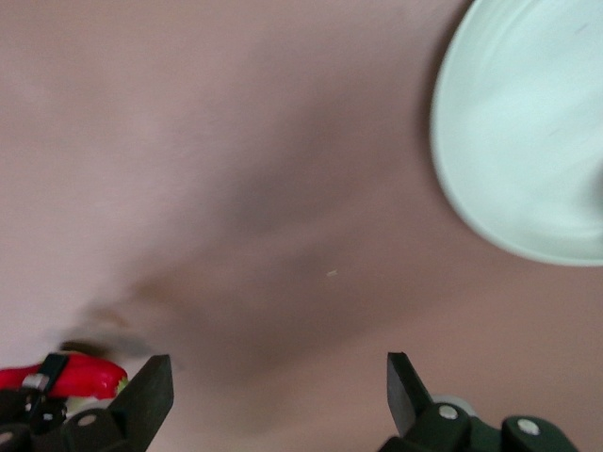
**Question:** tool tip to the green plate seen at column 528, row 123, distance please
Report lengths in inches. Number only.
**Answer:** 8.7

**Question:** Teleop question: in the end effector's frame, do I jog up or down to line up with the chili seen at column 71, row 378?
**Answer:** down

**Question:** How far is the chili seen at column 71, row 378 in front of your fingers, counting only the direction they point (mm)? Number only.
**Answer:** 217

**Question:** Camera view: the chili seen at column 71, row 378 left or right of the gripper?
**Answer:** left

